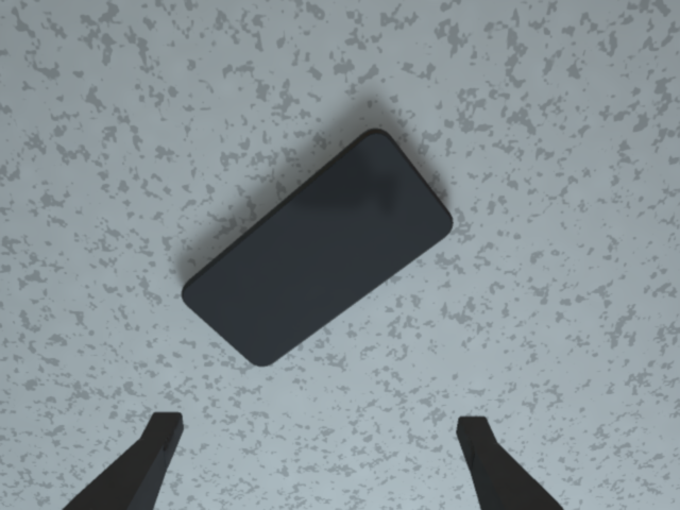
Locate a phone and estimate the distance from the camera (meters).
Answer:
(320, 250), 0.243 meters

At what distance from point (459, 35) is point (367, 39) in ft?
0.14

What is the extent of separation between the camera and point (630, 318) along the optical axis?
27.3 centimetres

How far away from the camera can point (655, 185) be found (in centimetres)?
24.1

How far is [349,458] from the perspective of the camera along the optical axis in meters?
0.31

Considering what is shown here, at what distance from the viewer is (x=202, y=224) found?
0.804 ft

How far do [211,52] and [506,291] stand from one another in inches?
8.03

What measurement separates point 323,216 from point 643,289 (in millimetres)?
195

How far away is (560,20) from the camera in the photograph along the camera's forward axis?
0.21 metres

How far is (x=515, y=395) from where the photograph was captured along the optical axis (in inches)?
11.60

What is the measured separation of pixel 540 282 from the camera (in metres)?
0.26

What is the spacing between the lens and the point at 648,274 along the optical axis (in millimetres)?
262

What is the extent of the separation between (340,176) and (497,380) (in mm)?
170

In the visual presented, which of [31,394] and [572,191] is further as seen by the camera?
[31,394]

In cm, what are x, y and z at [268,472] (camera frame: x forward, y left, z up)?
(31.8, 5.1, -15.4)

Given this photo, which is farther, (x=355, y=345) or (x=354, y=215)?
(x=355, y=345)

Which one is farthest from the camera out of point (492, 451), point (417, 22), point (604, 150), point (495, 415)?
point (495, 415)

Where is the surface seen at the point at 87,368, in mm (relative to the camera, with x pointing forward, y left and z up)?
(280, 158, -71)
